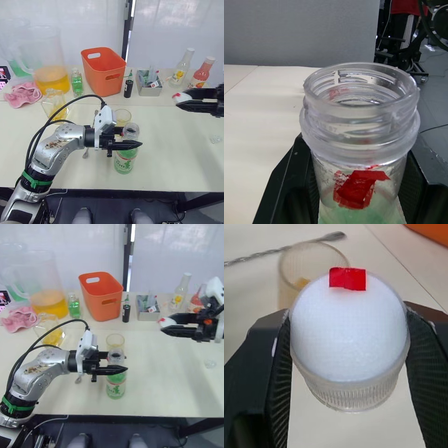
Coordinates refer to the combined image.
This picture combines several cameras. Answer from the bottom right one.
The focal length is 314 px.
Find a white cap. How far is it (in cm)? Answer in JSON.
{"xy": [348, 335], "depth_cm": 8.8}
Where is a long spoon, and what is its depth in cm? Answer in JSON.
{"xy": [260, 254], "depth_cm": 42.3}
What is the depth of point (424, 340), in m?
0.080
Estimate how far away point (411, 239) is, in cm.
47.6
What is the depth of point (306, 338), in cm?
9.2
